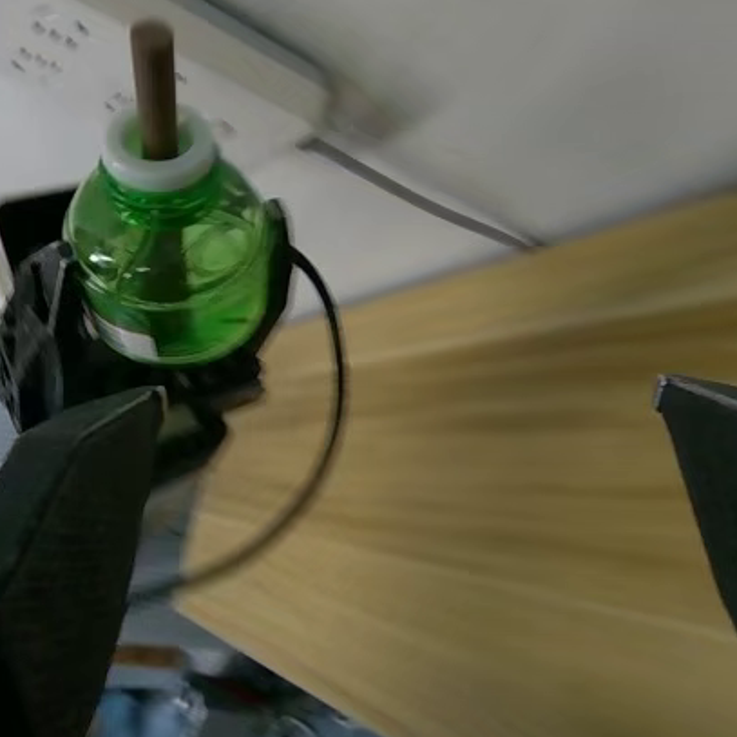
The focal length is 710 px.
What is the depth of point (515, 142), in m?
0.38
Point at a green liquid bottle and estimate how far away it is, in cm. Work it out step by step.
Position in the image: (169, 238)
Edge pixels: (80, 264), (261, 206)
Size in the image = √((261 − 80)² + (264 − 206)²) = 190 px
Physical size ≈ 4.3 cm
Distance = focal length × physical size ÷ size in the image = 710 × 4.3 ÷ 190 = 16.1 cm
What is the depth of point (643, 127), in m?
0.35
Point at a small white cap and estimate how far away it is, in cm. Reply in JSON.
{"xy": [174, 174], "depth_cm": 14.1}
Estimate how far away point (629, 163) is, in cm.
37.7
